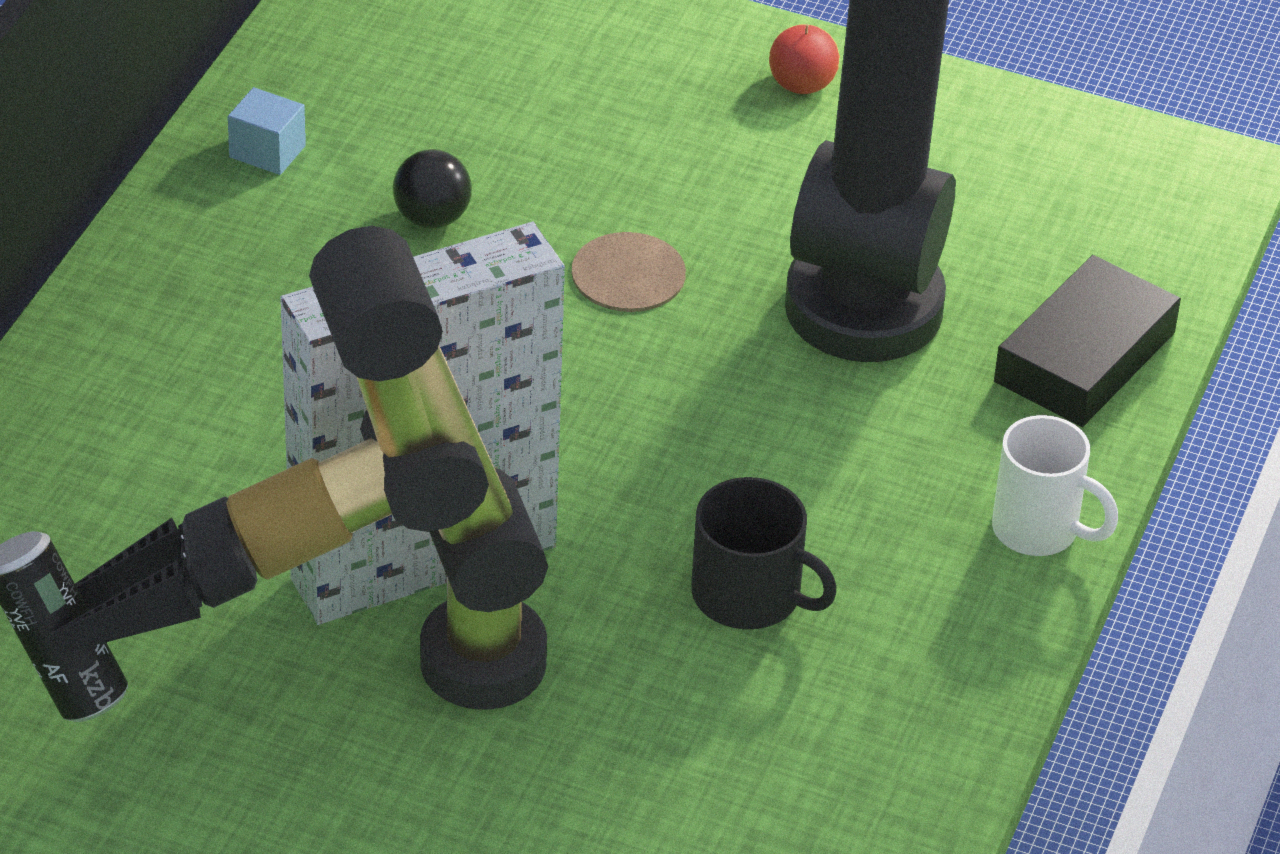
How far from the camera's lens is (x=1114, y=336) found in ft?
10.650

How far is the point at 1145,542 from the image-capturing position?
402.3 cm

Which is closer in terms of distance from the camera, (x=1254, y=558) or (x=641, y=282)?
(x=1254, y=558)

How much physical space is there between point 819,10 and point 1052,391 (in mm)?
1476

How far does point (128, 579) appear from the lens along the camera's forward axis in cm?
286.7

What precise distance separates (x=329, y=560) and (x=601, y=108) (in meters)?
0.656

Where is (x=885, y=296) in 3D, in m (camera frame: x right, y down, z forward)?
(0.200, -0.106, 3.258)

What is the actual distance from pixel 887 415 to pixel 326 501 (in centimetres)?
59.9

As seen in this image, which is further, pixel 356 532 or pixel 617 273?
pixel 617 273

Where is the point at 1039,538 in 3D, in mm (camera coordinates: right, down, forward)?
(311, 87, 3108)

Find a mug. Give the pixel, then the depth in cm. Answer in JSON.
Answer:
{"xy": [753, 555], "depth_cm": 299.8}

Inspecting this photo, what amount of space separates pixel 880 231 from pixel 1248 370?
1.115 meters

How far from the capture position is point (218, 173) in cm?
341.3

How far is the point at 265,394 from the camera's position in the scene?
3.220 m

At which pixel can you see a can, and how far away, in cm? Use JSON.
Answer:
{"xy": [45, 610], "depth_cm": 280.8}

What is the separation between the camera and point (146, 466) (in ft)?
10.356

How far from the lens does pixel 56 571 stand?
2812 mm

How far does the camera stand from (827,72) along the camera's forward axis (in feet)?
11.445

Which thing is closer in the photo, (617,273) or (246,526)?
(246,526)
